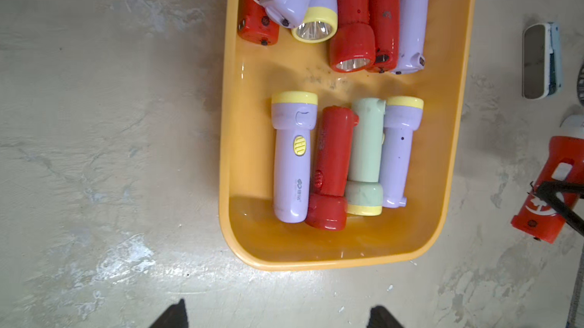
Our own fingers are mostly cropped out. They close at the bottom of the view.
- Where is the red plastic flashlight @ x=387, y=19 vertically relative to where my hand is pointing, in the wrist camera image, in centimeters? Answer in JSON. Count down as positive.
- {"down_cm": -10.3}
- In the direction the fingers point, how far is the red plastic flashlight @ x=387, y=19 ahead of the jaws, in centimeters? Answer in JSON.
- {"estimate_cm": 24.4}
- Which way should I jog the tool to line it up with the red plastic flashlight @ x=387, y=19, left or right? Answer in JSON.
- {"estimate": "right"}
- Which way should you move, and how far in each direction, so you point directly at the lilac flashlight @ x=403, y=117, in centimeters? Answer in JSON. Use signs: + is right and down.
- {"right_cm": 13.5, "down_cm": -1.4}
